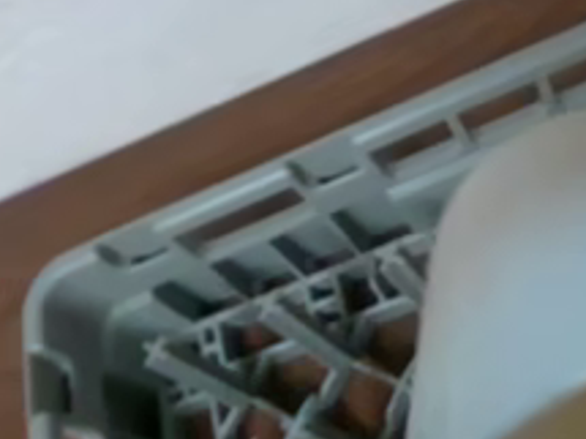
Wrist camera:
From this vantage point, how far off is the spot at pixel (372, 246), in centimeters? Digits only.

43

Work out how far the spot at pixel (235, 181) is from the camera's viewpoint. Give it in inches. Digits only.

15

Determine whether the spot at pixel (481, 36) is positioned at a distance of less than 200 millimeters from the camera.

no

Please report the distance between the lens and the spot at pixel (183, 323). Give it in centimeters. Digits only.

45

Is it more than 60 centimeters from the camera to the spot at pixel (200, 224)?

no

